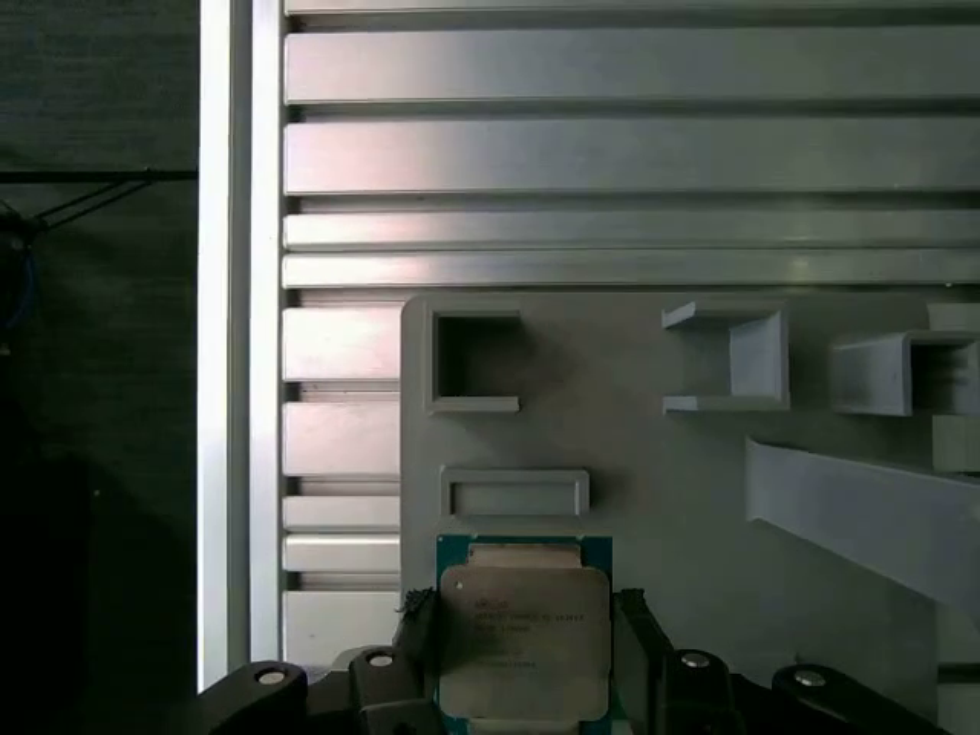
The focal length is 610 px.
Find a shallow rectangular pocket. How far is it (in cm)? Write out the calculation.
Position in the image: (515, 493)
Opposite edges: (441, 492), (588, 492)
Apparent span = 588 - 441 = 147 px
Physical span ≈ 5.7 cm
Distance from the camera = focal length · physical span / apparent span = 610 · 5.7 / 147 = 23.7 cm
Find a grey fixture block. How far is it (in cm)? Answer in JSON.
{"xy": [660, 490], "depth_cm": 24.7}
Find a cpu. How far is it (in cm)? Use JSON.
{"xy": [522, 637], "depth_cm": 15.0}
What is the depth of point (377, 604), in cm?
25.4
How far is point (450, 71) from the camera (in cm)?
26.0
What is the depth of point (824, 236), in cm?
25.5
